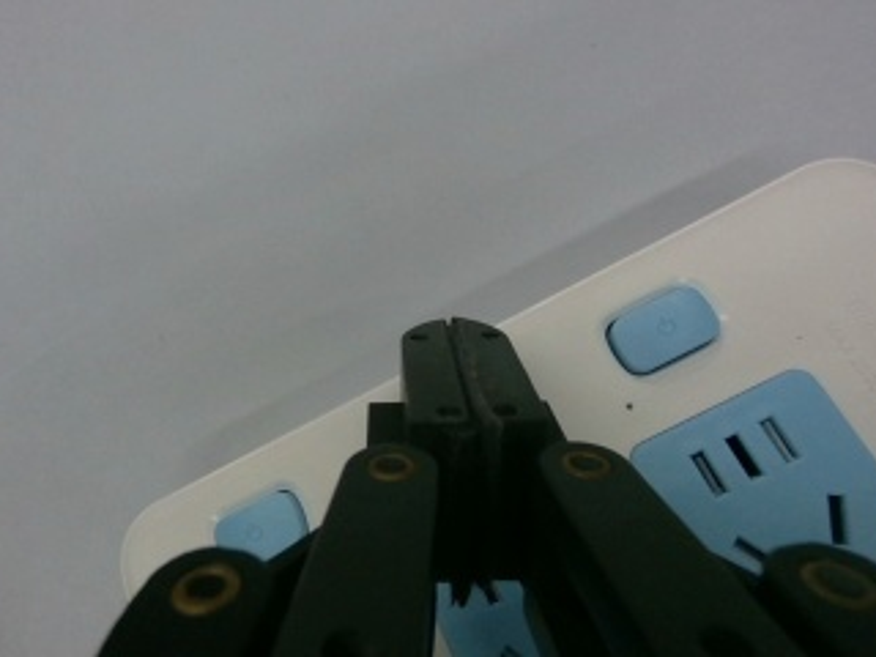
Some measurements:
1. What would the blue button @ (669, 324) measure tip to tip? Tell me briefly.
Physically, the blue button @ (669, 324) is about 1.9 cm in length.
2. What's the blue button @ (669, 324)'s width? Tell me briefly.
The breadth of the blue button @ (669, 324) is about 1.2 cm.
